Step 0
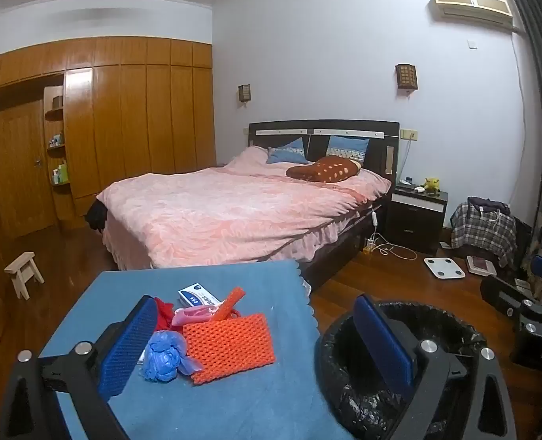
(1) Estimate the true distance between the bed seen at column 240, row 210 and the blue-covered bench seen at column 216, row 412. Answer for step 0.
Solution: 0.9 m
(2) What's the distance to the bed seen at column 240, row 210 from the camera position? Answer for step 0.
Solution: 1.1 m
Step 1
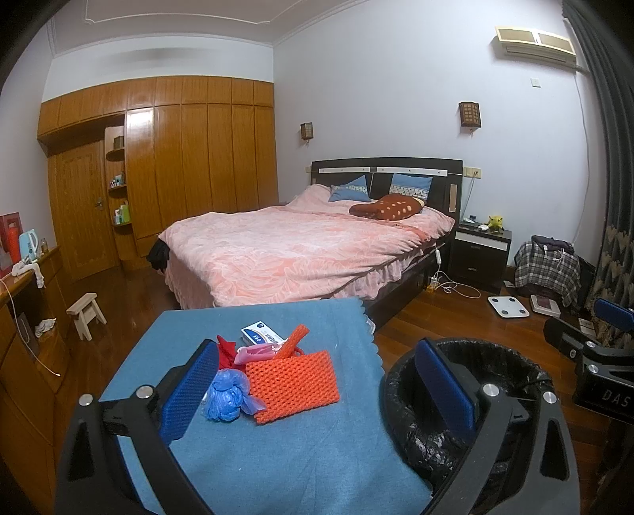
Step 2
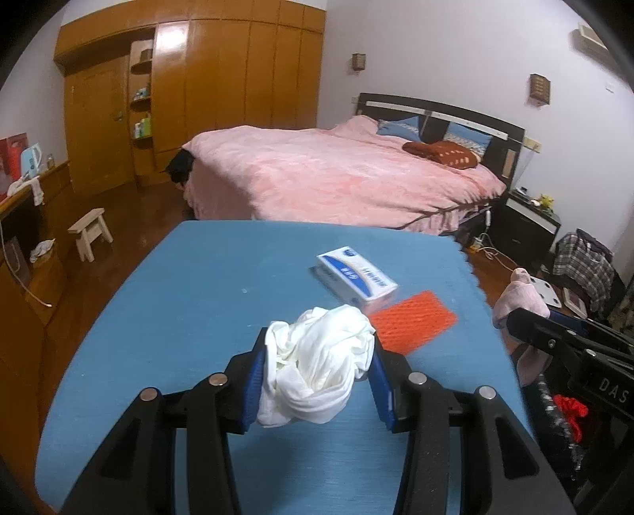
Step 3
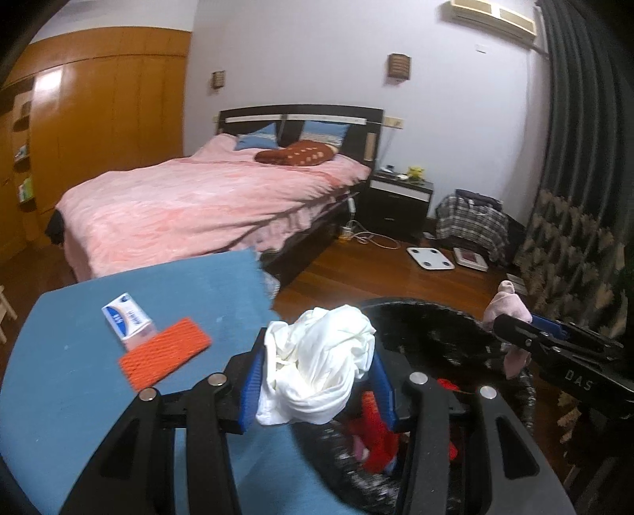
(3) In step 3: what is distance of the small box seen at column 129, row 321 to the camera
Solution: 0.3 m
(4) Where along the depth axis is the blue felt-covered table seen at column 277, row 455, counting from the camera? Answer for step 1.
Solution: 0.3 m
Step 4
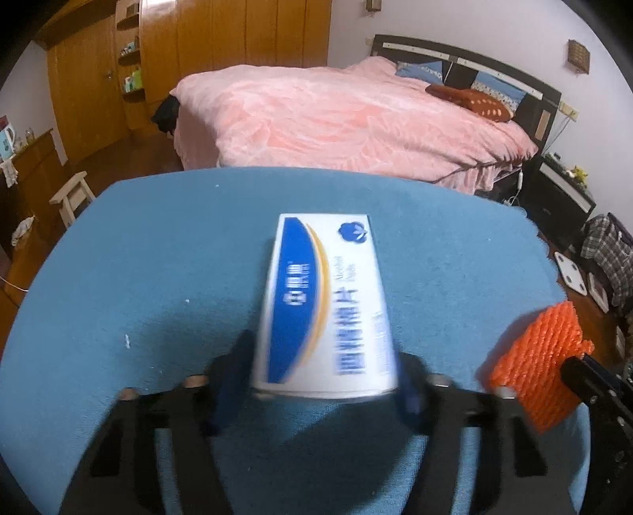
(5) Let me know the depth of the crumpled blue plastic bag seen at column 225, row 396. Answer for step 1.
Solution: 0.3 m
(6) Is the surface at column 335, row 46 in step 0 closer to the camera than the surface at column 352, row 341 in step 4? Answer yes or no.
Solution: no
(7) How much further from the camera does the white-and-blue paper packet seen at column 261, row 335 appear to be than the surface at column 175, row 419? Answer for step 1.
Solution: 0.4 m
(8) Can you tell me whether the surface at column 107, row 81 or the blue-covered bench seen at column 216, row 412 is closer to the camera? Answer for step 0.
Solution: the blue-covered bench seen at column 216, row 412
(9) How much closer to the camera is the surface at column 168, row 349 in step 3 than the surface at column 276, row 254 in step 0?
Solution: 0.8 m
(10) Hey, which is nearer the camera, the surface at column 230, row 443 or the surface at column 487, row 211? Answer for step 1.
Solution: the surface at column 230, row 443
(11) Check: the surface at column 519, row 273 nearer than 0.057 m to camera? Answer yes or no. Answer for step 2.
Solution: no
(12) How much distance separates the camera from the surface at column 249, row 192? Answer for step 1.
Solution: 3.4 m
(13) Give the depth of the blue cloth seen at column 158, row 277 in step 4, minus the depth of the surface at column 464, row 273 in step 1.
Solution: -1.6 m
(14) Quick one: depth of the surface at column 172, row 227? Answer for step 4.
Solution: 0.2 m
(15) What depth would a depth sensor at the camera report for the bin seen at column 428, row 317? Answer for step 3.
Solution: 0.4 m
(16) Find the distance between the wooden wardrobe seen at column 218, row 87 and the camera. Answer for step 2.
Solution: 2.1 m
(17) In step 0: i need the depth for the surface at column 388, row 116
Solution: 1.9 m
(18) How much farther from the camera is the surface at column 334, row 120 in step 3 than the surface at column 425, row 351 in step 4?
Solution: 1.7 m
